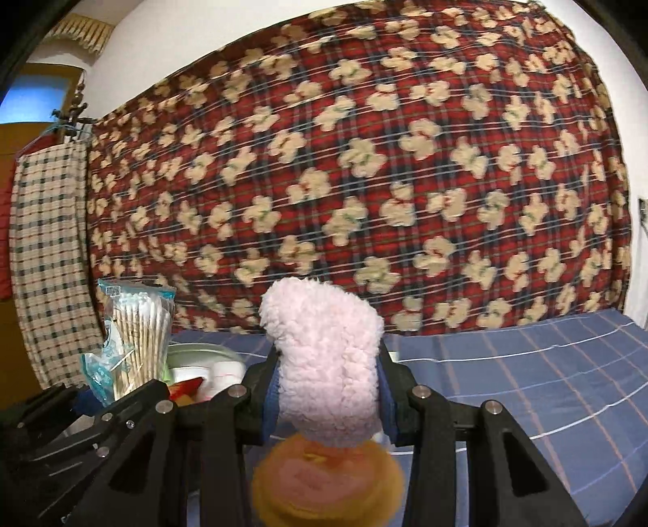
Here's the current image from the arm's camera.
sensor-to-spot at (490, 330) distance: 0.416 m
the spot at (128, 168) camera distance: 0.504 m
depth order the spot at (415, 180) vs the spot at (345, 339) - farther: the spot at (415, 180)
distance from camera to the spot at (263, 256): 0.471 m
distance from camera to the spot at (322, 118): 0.390 m
